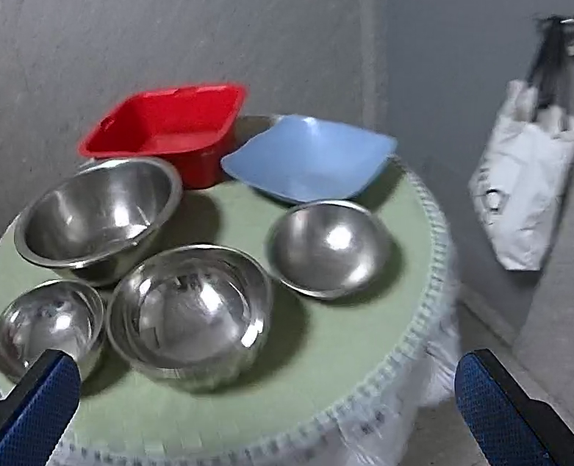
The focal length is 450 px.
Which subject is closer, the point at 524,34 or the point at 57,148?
the point at 524,34

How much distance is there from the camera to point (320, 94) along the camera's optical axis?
1.555 metres

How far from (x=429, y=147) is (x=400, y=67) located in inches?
11.48

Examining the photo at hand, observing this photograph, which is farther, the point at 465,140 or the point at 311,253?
the point at 465,140

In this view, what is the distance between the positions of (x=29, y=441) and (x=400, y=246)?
38.8 cm

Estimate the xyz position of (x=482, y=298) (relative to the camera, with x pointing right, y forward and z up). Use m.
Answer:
(0.648, 1.392, -0.218)

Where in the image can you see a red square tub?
(164, 132)

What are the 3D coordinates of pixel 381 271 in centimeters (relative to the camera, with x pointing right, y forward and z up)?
(8.4, 39.6, -3.4)

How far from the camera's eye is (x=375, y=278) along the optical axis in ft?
1.284

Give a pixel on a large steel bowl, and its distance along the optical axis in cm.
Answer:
(98,213), 50.0 cm

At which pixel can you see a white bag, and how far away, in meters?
(532, 187), 0.944 meters

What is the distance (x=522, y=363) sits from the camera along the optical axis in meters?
1.233

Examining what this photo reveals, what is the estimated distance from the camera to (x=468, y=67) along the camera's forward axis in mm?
1133

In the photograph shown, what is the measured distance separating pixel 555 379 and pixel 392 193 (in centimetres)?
99.1

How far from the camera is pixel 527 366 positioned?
120.4 centimetres

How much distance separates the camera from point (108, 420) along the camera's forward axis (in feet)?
0.970

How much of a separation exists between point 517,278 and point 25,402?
52.52 inches

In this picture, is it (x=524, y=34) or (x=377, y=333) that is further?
(x=524, y=34)

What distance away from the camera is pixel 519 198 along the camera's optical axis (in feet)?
3.205

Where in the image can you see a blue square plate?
(311,158)

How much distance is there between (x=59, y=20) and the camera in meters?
1.029
